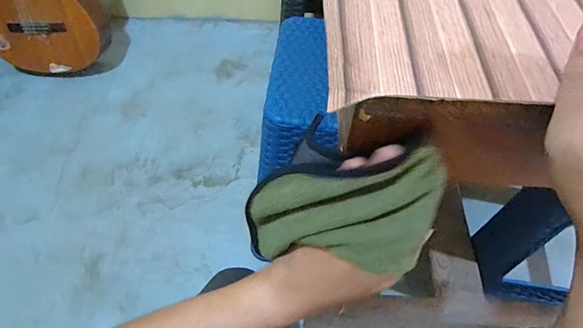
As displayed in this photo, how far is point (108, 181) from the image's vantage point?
1024 millimetres

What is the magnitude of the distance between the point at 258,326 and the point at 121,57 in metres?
1.279

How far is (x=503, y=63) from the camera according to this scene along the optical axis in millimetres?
228

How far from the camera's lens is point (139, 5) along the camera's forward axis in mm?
1452

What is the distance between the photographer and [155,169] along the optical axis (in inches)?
42.05

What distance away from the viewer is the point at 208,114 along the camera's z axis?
3.929 ft

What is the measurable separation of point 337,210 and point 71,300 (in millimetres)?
842

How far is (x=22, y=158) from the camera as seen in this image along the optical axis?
108.3 centimetres

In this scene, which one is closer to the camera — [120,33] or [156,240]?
[156,240]

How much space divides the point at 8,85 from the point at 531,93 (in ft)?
4.892

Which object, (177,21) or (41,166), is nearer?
(41,166)

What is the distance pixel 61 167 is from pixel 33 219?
0.506 feet

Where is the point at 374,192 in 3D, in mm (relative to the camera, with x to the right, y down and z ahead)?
(61, 21, 275)

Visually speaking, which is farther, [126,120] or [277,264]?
[126,120]

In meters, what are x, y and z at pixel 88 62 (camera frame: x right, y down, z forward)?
(-0.685, -0.343, 1.266)

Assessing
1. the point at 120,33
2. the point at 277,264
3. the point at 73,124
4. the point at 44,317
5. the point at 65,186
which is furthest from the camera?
the point at 120,33

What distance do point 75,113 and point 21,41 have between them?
307mm

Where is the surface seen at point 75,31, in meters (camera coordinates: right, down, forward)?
(-0.703, -0.431, 1.222)

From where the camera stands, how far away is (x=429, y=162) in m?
0.264

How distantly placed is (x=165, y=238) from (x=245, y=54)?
2.460 feet

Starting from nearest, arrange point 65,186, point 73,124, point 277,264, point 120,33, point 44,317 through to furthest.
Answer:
point 277,264 → point 44,317 → point 65,186 → point 73,124 → point 120,33

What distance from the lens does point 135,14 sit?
4.825 ft

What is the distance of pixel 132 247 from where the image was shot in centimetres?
93.9
